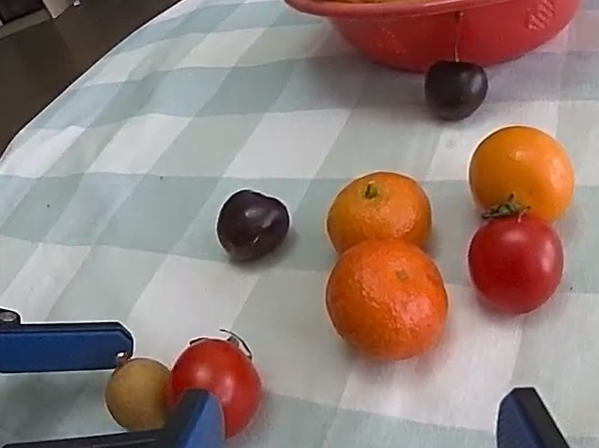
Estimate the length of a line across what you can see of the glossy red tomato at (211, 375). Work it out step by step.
Actual span ≈ 2.9 cm
Edge pixels: (178, 358), (260, 401)
Apparent span = √((260 - 178)² + (401 - 358)²) = 93 px
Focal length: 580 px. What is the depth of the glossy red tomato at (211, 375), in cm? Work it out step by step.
Distance from the camera = focal length · actual span / apparent span = 580 · 2.9 / 93 = 18.1 cm
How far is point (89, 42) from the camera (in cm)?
214.6
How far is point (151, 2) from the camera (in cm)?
218.9
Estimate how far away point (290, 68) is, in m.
0.348
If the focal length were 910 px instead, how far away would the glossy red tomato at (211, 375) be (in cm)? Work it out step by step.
Distance from the camera = focal length · actual span / apparent span = 910 · 2.9 / 93 = 28.4 cm
